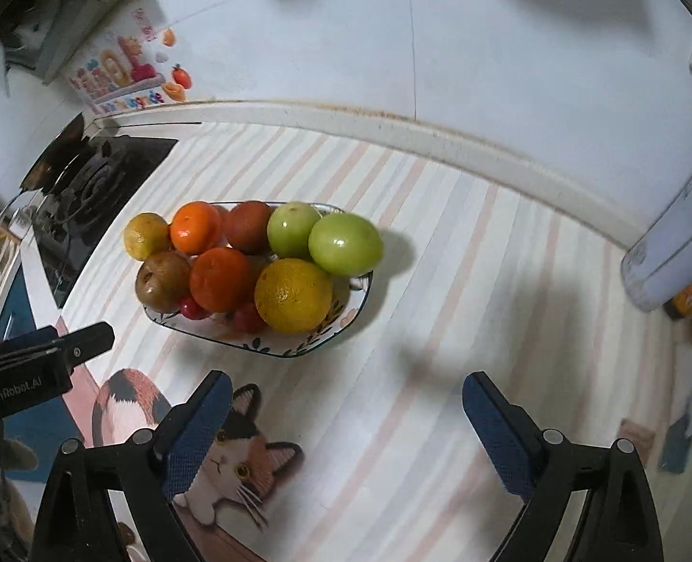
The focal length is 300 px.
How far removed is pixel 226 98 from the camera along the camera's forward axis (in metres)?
0.418

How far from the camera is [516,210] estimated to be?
29.0 cm

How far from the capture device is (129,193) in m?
0.426

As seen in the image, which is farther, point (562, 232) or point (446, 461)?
point (562, 232)

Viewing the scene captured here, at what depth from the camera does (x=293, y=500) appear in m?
0.199

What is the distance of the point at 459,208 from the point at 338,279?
0.155m

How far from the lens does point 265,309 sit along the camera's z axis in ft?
0.729

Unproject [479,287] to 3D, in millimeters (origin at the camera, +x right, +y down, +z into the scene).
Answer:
(126, 5, 260)

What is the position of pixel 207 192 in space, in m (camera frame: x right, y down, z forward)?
(-0.196, -0.127, 0.377)

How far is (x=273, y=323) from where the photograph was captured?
0.741 ft

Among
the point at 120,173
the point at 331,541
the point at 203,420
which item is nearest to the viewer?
the point at 203,420

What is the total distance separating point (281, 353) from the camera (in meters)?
0.232

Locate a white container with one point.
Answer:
(679, 234)

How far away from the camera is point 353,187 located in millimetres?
334

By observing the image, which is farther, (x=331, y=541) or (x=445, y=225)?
(x=445, y=225)

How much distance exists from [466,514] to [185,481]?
22.6 centimetres

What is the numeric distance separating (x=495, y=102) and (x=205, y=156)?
42.7 centimetres

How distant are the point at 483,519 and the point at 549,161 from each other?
0.361 metres
